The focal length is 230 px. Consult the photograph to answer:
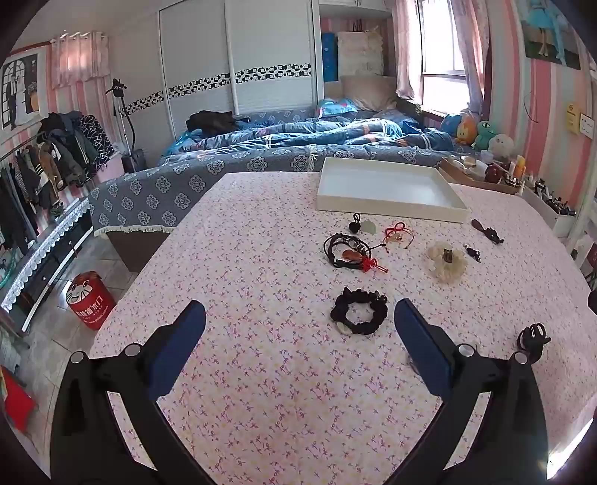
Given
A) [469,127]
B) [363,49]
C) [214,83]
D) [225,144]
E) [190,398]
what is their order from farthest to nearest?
1. [214,83]
2. [363,49]
3. [225,144]
4. [469,127]
5. [190,398]

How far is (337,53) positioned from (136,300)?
3.059m

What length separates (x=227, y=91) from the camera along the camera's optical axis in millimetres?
2276

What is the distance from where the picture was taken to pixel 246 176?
626 millimetres

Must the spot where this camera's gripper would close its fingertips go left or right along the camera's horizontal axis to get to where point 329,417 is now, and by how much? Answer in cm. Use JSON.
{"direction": "right", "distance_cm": 3.0}

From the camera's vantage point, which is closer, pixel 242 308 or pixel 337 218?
pixel 242 308

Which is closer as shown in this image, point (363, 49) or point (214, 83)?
point (363, 49)

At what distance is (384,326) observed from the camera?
0.250 m

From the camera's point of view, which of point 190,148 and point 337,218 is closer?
point 337,218

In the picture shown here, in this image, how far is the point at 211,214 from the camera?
0.472 meters

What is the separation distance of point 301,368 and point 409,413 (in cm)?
12.7

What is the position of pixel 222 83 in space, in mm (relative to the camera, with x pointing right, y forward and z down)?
(-903, 2203, -1860)

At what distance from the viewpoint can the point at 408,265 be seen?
326 mm

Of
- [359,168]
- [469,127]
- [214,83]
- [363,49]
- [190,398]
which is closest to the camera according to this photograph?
[190,398]

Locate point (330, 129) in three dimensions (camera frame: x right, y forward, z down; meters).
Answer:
(0.228, 1.527, -0.783)

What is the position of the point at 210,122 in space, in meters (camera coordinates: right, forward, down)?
(-0.886, 1.996, -1.169)

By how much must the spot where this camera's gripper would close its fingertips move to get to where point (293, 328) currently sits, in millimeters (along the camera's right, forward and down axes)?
(-6, 127, 71)

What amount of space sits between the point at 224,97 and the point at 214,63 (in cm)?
48.2

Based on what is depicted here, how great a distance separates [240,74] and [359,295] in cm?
282.2

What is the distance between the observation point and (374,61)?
2.024m

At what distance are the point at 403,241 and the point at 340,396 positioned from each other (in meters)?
0.277

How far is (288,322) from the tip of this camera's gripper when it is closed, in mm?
150

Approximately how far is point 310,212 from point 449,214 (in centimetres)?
29.3

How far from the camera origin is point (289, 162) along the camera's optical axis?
861 millimetres

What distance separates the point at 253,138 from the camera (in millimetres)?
1570

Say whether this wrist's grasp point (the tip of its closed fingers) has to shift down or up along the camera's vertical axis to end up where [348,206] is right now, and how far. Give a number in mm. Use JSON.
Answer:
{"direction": "up", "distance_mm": 97}

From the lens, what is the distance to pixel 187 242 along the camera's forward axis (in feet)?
1.306
